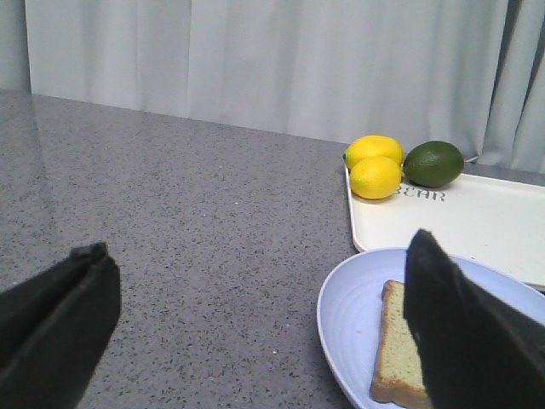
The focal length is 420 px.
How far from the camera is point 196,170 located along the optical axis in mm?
576

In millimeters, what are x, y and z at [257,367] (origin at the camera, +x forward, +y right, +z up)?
(303, -11, -131)

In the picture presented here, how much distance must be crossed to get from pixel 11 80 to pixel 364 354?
0.771 metres

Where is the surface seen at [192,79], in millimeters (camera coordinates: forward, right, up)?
(725, -139, 183)

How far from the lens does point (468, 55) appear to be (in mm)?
666

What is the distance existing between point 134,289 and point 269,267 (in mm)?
124

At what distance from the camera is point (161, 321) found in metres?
0.330

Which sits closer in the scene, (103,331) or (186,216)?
(103,331)

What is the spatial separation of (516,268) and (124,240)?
41.5 centimetres

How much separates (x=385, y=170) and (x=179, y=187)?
264 millimetres

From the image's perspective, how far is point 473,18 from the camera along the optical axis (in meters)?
0.640

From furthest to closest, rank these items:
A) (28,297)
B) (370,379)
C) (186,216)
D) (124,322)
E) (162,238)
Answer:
(186,216), (162,238), (124,322), (370,379), (28,297)

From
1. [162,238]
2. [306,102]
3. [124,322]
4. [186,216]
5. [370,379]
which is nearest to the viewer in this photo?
[370,379]

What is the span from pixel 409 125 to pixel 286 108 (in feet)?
0.713

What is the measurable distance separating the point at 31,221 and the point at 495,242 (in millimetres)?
516

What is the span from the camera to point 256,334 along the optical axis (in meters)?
0.330

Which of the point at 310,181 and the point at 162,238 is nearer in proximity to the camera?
the point at 162,238

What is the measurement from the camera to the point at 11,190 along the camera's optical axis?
1.553 ft

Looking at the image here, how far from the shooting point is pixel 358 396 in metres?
0.281

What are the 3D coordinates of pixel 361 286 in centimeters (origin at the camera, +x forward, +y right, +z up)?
(37.8, 8.0, -9.1)

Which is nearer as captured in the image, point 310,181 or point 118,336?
point 118,336

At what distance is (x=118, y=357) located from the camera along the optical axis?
0.971ft

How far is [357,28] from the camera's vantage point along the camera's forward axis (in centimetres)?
66.8
